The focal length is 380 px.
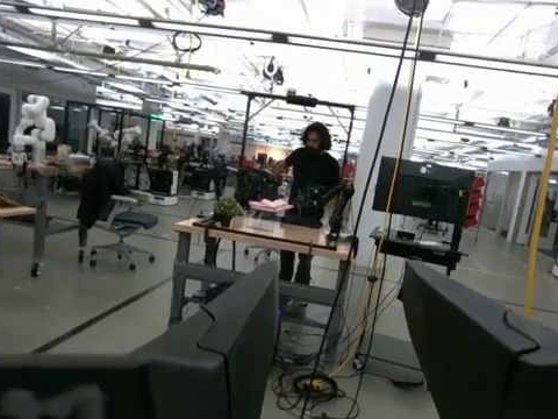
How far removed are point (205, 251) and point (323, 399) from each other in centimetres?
144.1

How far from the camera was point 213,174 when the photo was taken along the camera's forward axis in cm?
533.3

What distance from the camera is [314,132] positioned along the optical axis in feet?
10.12

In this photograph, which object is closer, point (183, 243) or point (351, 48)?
point (183, 243)

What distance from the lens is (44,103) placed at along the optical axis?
10.418 feet

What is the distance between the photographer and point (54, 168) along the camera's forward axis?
340.7cm

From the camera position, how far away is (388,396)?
229.6cm

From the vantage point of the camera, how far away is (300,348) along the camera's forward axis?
103.50 inches

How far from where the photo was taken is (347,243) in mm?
2666

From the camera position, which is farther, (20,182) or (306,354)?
(20,182)

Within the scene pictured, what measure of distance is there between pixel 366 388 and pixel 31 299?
2.55m

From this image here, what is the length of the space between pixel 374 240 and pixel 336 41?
180.7cm

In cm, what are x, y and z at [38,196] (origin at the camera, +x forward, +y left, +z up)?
(332.4, 205.0, 11.4)

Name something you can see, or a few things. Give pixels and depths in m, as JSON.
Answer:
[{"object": "person", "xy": [313, 175], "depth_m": 3.054}]

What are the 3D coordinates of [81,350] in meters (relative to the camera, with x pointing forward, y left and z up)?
(2.392, 1.223, -0.880)

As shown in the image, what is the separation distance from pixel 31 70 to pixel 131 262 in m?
3.25

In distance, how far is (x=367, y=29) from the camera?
12.611ft

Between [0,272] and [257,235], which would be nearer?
[257,235]
